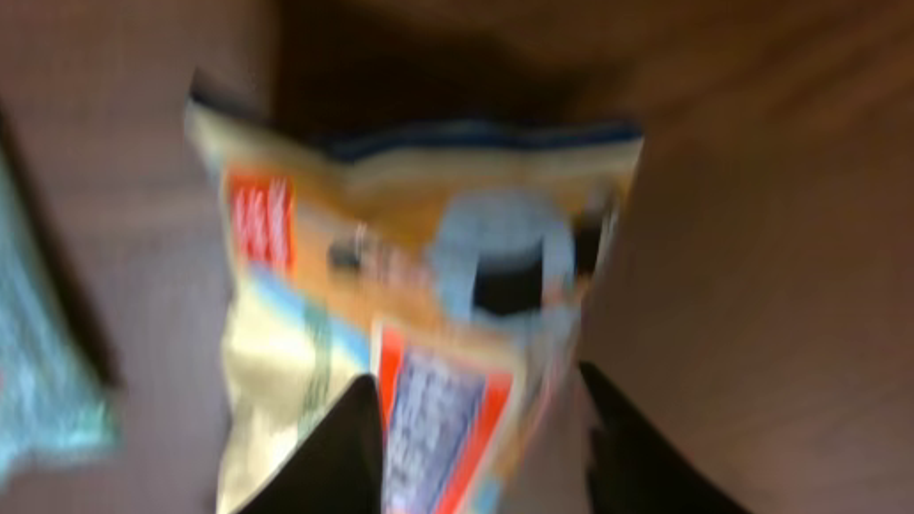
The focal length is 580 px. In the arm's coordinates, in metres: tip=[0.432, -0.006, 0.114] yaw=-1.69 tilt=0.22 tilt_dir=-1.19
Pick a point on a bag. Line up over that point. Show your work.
Bag: at (415, 300)
Where the gripper would land: (427, 303)
Gap right in the image ~ -0.003 m
Gap up in the image ~ 0.001 m
Image right, in the arm's axes = (cos(yaw), sin(yaw)) = (cos(-1.69), sin(-1.69)) = (-0.119, -0.993)
Image up, in the arm's axes = (-sin(yaw), cos(yaw)) = (0.993, -0.119)
Move = gap right * image right + gap up * image up = -0.003 * (-0.119, -0.993) + 0.001 * (0.993, -0.119) = (0.001, 0.003) m
Goal = tip + move = (0.432, -0.006) + (0.001, 0.003) = (0.433, -0.003) m
Distance to move = sqrt(0.001**2 + 0.003**2) = 0.003 m
Lined up before moving (within 0.02 m)? 0.003 < 0.02, so yes
